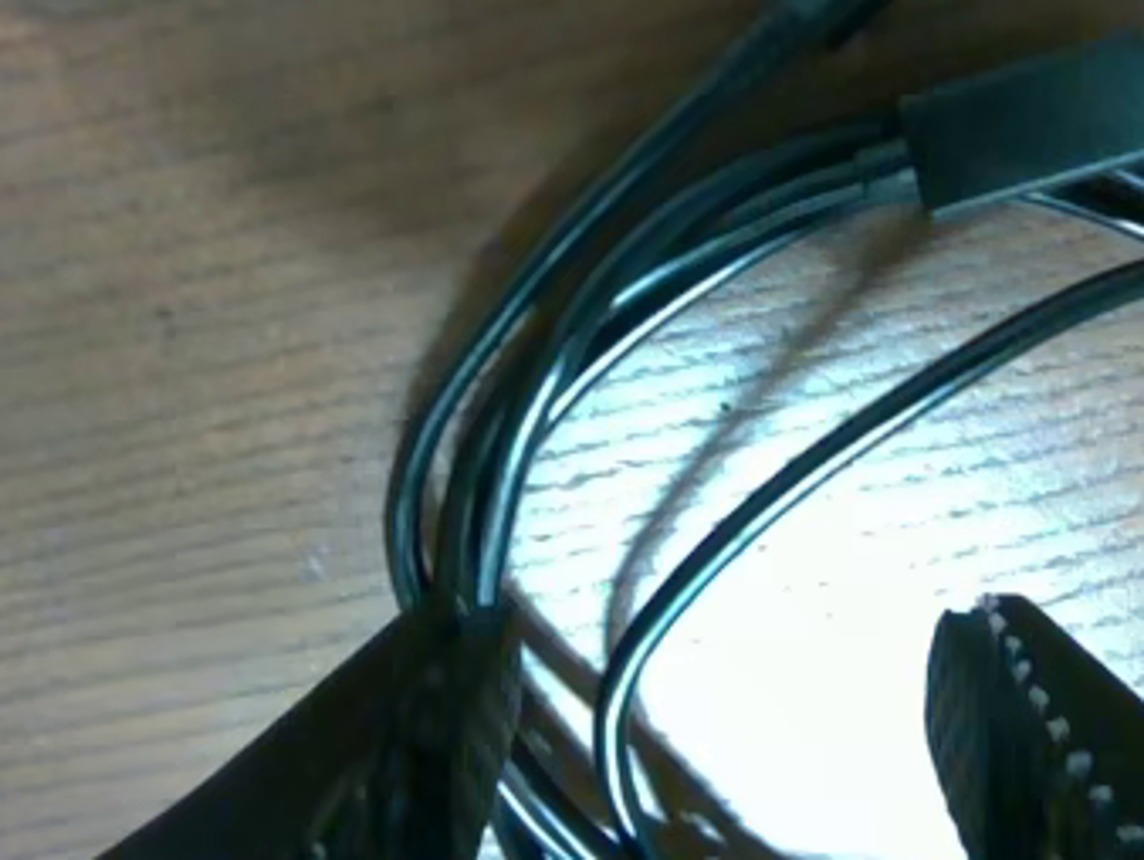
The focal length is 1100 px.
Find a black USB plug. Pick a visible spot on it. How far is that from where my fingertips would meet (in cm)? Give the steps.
Where the fingertips would meet: at (714, 661), depth: about 9.5 cm
Black USB plug: at (1023, 130), depth: about 11.7 cm
Forward = object depth - fingertip depth = 11.7 - 9.5 = 2.2 cm
Right of the fingertips: about 3.3 cm
Down from the fingertips: about -4.9 cm
Distance = sqrt(forward^2 + right^2 + down^2) = sqrt(2.2^2 + 3.3^2 + (-4.9)^2) = 6.3 cm
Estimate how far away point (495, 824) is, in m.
0.14
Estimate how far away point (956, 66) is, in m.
0.13
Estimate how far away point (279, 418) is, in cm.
13.7
